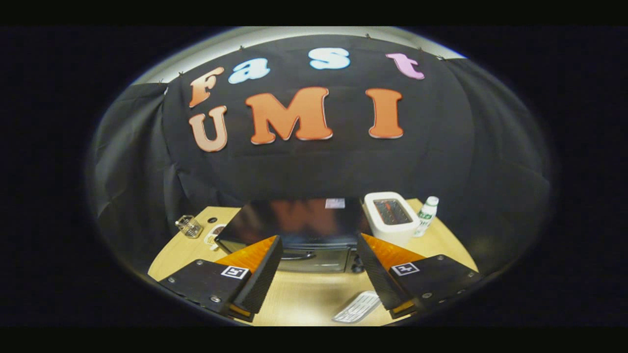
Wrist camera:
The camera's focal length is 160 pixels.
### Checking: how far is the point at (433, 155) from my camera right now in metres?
0.590 m

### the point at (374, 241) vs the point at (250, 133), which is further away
the point at (250, 133)

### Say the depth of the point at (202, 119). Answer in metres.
0.547 m

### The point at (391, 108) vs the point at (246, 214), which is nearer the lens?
the point at (246, 214)

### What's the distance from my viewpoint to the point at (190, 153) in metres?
0.643 m

